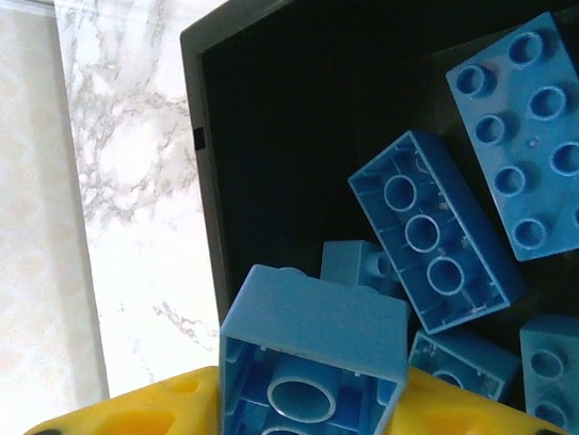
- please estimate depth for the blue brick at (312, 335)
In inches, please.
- The range from the camera to the blue brick at (312, 335) is 2.7 in.
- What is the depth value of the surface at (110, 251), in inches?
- From where the picture was taken, the surface at (110, 251) is about 16.3 in away.
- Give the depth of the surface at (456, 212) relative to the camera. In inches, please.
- The estimated depth of the surface at (456, 212) from the camera is 5.1 in.
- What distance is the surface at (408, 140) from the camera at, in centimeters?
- The surface at (408, 140) lies at roughly 14.1 cm from the camera.
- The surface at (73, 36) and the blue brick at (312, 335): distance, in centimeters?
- The direct distance between the surface at (73, 36) and the blue brick at (312, 335) works out to 45.0 cm.
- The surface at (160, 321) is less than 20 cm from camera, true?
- Nope.
